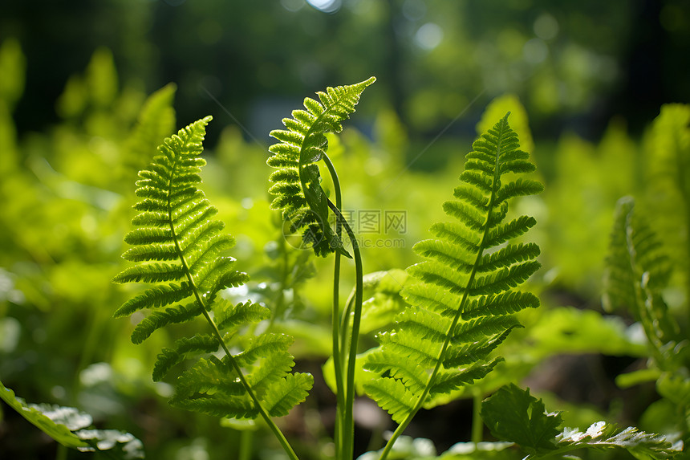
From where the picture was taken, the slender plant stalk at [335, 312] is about 34.7 centimeters away.
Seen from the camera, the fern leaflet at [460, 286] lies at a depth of 33.5 centimeters.
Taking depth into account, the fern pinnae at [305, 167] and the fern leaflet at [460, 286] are 10.6 centimeters apart.
